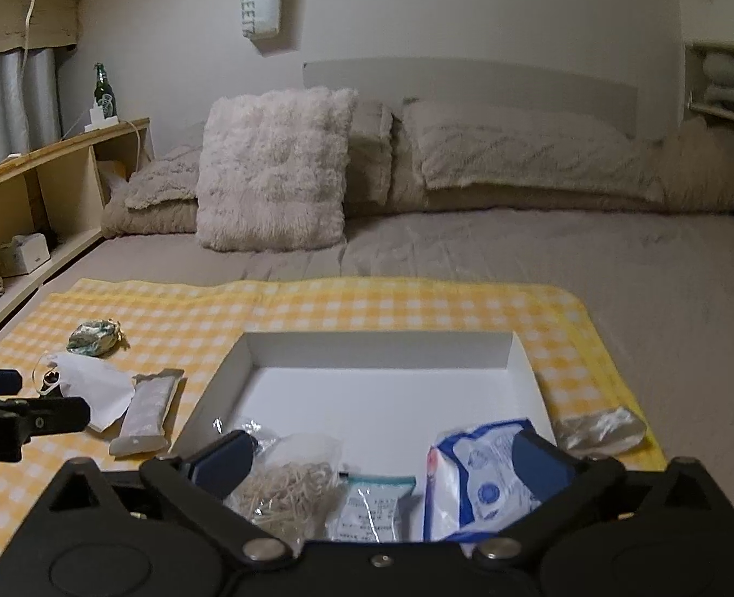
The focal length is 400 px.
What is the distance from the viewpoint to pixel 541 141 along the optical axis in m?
0.912

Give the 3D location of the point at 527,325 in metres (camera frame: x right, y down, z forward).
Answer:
(0.217, 0.035, 0.516)

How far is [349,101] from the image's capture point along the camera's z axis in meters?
0.804

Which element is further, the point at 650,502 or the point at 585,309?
the point at 585,309

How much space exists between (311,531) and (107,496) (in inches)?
9.35

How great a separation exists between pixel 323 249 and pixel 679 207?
996 millimetres

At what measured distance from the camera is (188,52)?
1.059 metres

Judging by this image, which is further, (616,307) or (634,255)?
(634,255)

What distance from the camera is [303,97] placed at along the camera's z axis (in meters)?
0.794

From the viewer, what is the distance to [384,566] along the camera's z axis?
0.163 ft

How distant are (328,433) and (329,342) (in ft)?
0.379

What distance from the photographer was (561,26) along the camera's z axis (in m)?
0.999

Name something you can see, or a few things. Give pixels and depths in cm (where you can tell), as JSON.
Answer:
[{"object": "fluffy pillow", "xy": [274, 169], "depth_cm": 78.1}, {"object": "clear packet", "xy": [602, 429]}, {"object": "small zip bag", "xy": [372, 507], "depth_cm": 29.1}, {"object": "white box", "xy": [385, 339], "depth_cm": 44.9}, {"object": "blue-white tissue pack", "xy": [485, 478], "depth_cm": 25.8}, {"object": "yellow checked cloth", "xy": [377, 302], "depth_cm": 59.1}]

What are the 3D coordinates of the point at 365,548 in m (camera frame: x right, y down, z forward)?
(-0.001, 0.039, 0.054)

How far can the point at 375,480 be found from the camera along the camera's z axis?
0.305 m

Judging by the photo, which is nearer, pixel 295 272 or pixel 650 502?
pixel 650 502

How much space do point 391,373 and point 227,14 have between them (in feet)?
4.081

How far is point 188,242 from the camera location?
2.962ft
